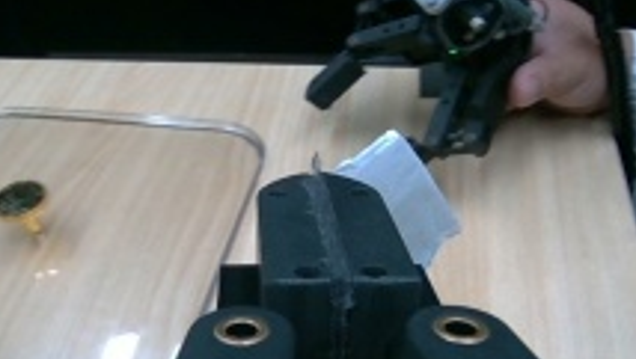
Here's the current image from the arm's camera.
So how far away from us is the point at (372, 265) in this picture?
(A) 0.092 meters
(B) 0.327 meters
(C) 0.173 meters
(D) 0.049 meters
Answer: A
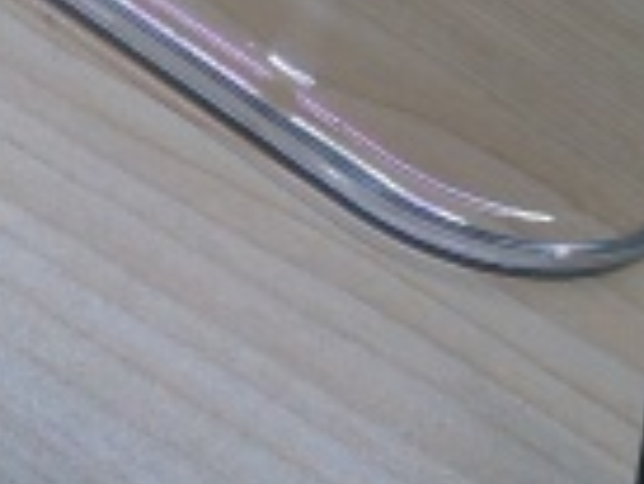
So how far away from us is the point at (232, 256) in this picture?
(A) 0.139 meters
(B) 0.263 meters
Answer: A
